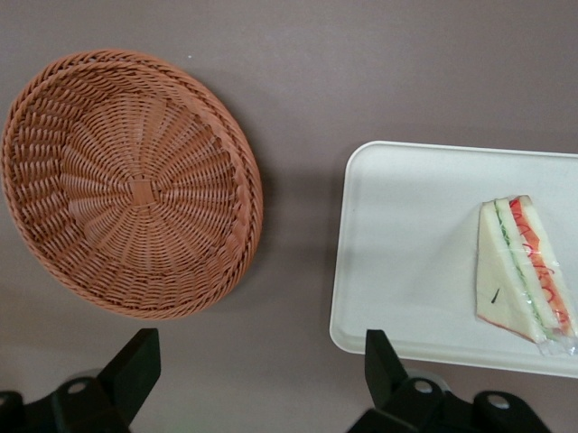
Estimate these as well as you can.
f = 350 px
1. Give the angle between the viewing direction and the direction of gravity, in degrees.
18 deg
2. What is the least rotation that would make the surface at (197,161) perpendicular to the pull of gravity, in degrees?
3 deg
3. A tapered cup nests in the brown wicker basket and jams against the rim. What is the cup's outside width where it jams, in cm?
27 centimeters
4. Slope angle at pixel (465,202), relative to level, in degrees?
0 deg
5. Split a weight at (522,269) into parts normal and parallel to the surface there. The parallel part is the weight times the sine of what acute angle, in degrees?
44 deg
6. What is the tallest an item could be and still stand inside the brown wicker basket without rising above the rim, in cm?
5 centimeters
